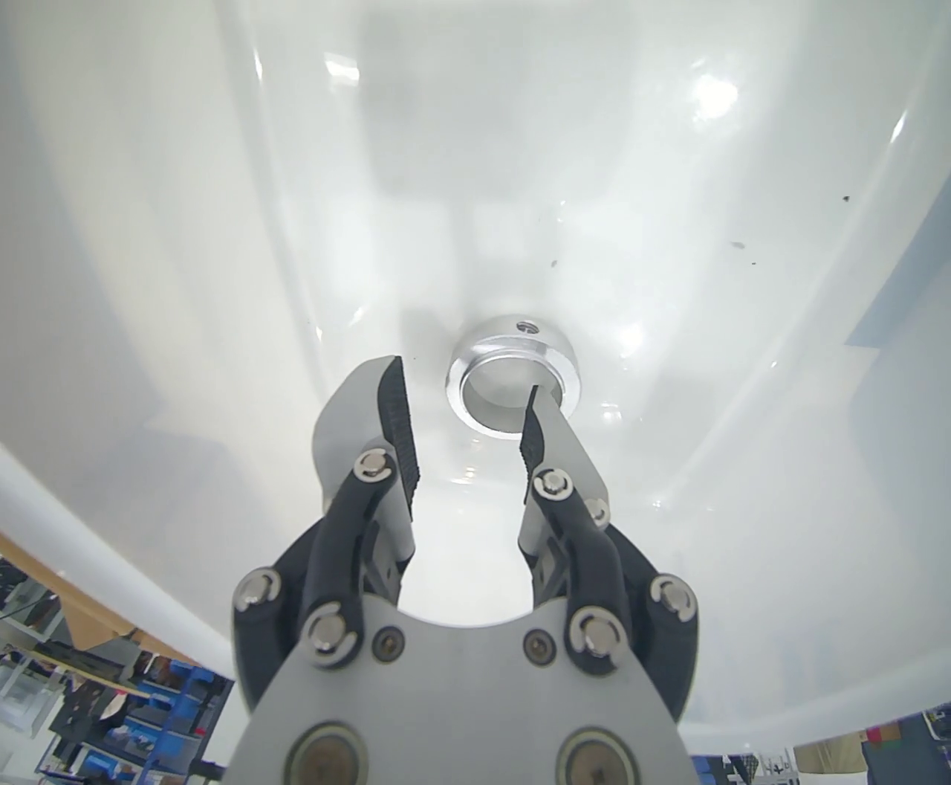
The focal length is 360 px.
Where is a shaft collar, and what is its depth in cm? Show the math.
Position in the image: (513, 374)
Endpoints: (449, 403), (572, 349)
Span in pixels = √((572 - 449)² + (403 - 349)²) = 134 px
Actual span ≈ 5.0 cm
Depth = focal length · actual span / span in pixels = 360 · 5.0 / 134 = 13.4 cm
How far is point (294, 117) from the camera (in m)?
0.097
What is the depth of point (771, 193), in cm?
9.2
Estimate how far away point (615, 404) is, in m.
0.145
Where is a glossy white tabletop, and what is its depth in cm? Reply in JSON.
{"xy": [633, 148], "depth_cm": 9.1}
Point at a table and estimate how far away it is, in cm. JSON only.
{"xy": [520, 148], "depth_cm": 9.5}
